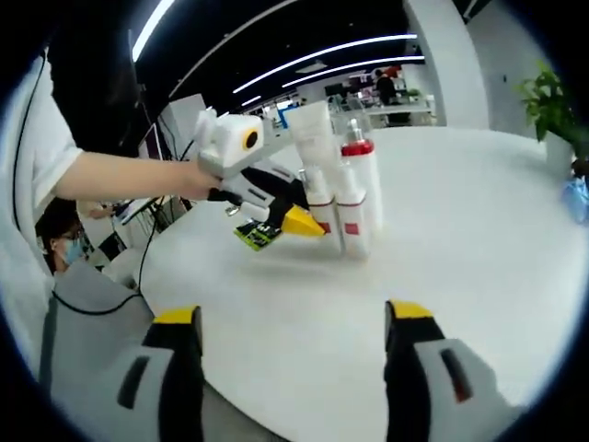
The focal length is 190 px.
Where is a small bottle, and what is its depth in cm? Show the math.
Position in the image: (351, 195)
Endpoints: (338, 213), (365, 210)
Apparent size = √((365 - 338)² + (213 - 210)²) = 27 px
Real size ≈ 2.8 cm
Depth = focal length · real size / apparent size = 190 · 2.8 / 27 = 19.7 cm
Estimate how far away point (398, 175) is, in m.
0.383
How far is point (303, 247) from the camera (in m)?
0.286
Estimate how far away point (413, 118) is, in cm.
230.4
